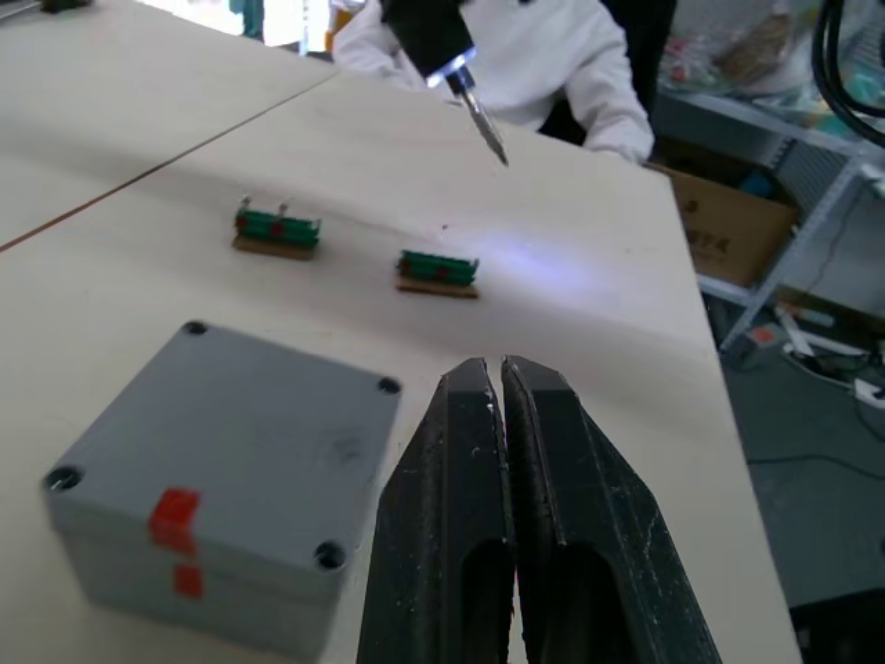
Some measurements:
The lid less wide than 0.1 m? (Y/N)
Y.
